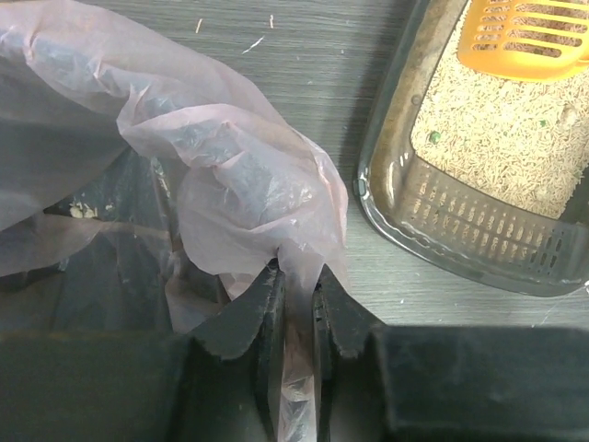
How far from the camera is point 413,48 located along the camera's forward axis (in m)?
0.313

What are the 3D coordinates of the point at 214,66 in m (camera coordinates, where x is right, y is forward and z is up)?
(-0.028, 0.140, 0.054)

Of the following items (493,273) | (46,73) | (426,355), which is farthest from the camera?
(493,273)

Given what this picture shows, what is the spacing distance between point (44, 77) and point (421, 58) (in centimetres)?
27.0

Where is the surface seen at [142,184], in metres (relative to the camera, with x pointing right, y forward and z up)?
(-0.129, 0.339, 0.031)

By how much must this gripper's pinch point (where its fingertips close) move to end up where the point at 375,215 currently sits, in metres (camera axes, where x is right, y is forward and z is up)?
(0.067, 0.186, 0.023)

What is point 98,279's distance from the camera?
32.7 centimetres

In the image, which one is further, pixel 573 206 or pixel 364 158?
pixel 573 206

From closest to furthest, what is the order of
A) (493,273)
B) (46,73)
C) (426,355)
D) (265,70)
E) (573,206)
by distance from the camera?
(426,355) → (46,73) → (493,273) → (265,70) → (573,206)

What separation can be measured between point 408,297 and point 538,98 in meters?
0.235

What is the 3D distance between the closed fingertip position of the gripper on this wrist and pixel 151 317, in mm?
204

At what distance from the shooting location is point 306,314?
0.412 ft

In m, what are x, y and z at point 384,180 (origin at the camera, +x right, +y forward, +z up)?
(0.072, 0.319, 0.032)

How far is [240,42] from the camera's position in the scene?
36.7 centimetres

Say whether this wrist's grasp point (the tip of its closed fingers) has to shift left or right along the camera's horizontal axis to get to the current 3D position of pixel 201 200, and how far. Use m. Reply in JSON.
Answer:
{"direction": "left", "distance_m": 0.037}

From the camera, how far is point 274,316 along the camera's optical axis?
103mm

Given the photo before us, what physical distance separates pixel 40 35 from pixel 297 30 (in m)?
0.295

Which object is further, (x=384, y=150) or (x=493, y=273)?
(x=493, y=273)

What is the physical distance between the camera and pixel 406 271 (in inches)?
16.28

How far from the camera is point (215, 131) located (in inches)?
4.82

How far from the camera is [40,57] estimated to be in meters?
0.115

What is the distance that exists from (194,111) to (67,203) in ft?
0.927

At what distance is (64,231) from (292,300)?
11.38 inches

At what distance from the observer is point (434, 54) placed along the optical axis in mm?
306

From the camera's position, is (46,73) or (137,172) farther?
(137,172)

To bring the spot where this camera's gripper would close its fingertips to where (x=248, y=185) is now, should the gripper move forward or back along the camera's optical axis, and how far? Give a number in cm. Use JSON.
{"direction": "back", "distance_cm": 2.4}

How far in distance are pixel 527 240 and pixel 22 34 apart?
0.374 m
